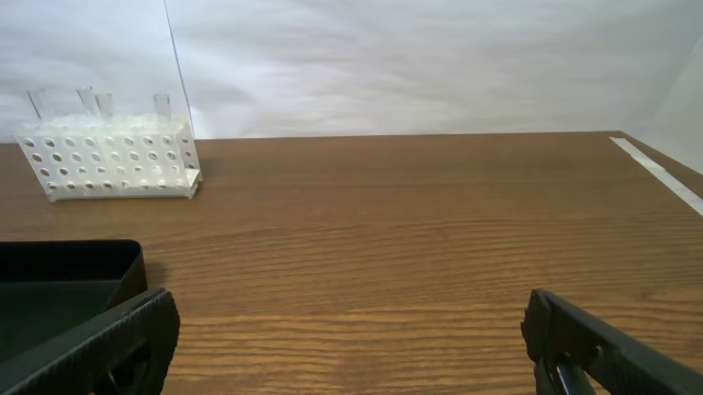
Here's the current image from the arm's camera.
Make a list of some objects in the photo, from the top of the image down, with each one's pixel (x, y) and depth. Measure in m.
1. clear test tube: [162, 104]; 0.565 m
2. clear test tube: [43, 110]; 0.571 m
3. white test tube rack: [100, 153]; 0.422 m
4. black plastic bin: [48, 289]; 0.324 m

